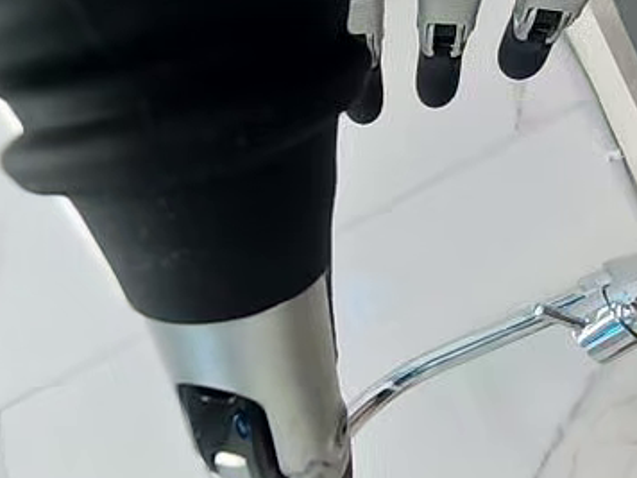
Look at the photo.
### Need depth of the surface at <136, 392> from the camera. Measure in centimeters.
53

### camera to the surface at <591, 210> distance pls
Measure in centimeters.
46

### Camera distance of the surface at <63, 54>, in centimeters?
4

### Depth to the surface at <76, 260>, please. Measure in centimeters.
53

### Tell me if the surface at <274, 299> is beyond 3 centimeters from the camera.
yes

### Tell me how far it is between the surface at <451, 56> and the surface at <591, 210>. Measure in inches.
13

